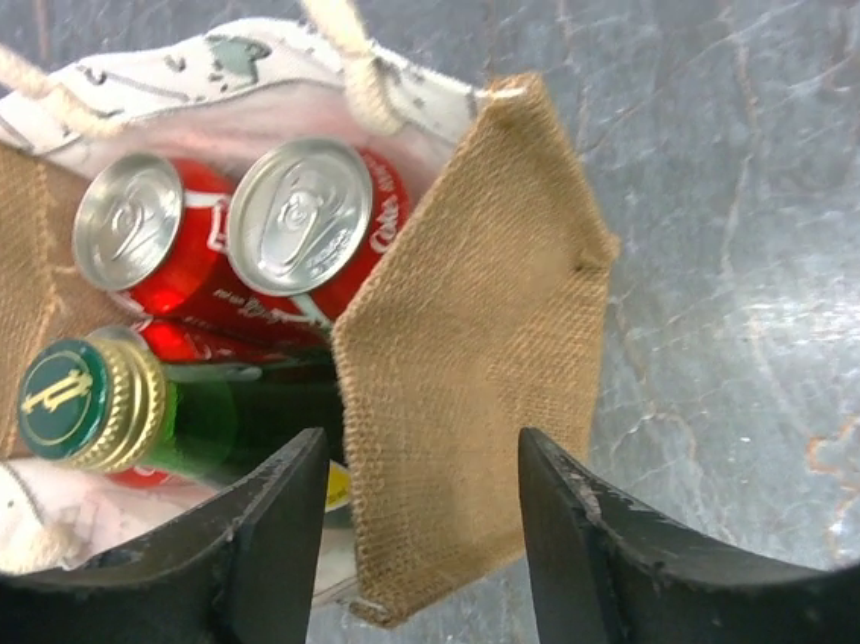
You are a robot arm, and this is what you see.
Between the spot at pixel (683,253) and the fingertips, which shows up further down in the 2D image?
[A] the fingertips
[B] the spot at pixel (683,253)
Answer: A
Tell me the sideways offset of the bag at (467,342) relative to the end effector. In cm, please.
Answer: right 1.4 centimetres
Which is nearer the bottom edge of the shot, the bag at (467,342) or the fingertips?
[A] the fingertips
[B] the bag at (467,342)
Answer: A
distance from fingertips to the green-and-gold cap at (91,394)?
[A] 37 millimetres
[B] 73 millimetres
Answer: B
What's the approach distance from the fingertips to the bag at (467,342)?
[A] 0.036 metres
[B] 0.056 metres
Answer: A
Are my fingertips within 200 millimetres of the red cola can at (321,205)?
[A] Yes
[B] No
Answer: A
